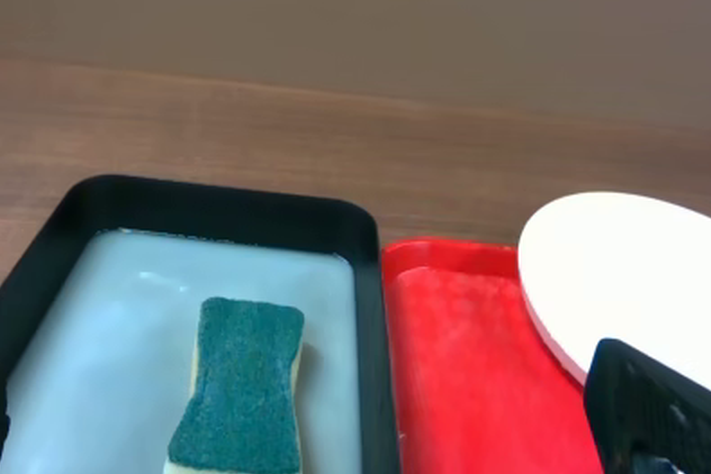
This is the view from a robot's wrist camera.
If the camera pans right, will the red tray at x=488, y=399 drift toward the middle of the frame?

yes

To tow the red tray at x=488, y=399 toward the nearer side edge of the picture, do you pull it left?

no

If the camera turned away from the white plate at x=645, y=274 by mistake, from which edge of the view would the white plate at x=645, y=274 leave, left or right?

right

